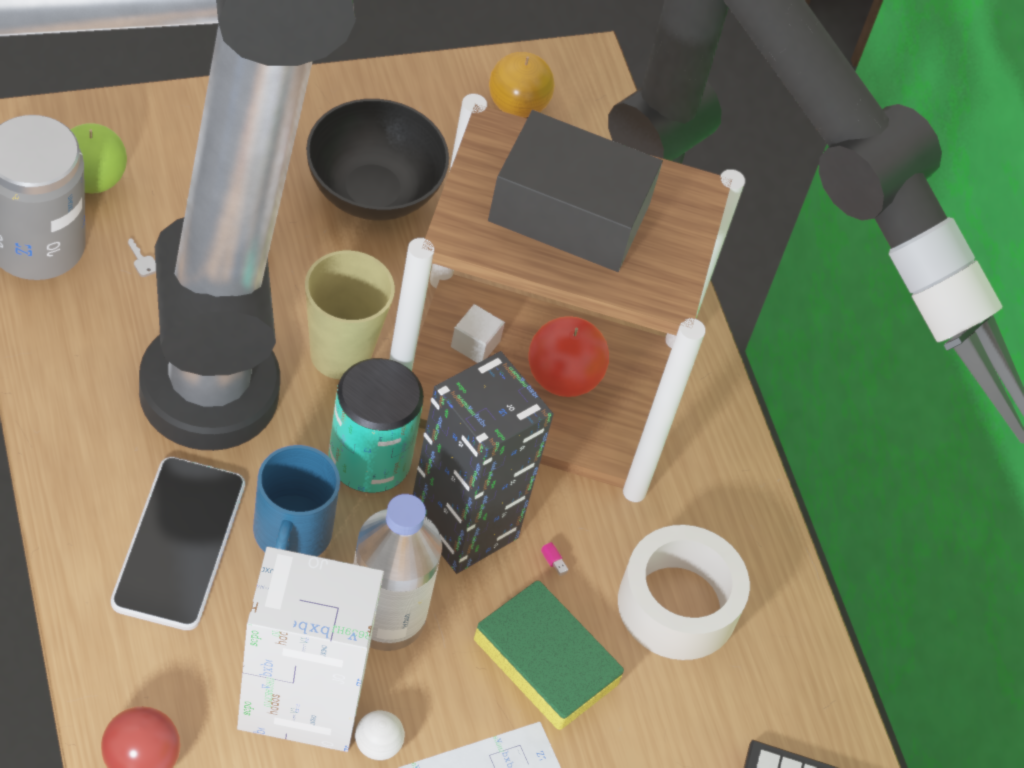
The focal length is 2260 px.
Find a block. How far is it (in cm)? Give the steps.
Location: (477, 334)
Opposite edges: (465, 355), (489, 314)
Span in pixels = sqrt((489 - 465)^2 + (355 - 314)^2) = 48 px
Physical span: about 4.4 cm
Depth = focal length * physical span / span in pixels = 2260 * 4.4 / 48 = 207.2 cm
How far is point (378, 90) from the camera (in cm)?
225.7
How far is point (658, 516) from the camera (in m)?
2.023
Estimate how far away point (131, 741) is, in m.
1.767
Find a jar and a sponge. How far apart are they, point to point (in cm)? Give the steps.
Jar: pixel (40, 198), depth: about 197.2 cm
Sponge: pixel (548, 654), depth: about 189.8 cm
Gap across the image: about 58.8 cm
Depth gap = 197.2 - 189.8 = 7.4 cm
Total distance = sqrt(gap across the image^2 + depth gap^2) = sqrt(58.8^2 + 7.4^2) = 59.3 cm
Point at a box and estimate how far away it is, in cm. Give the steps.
Location: (307, 648)
Opposite edges: (246, 636), (366, 661)
Span in pixels = sqrt((366 - 246)^2 + (661 - 636)^2) = 123 px
Physical span: about 9.3 cm
Depth = focal length * physical span / span in pixels = 2260 * 9.3 / 123 = 170.9 cm
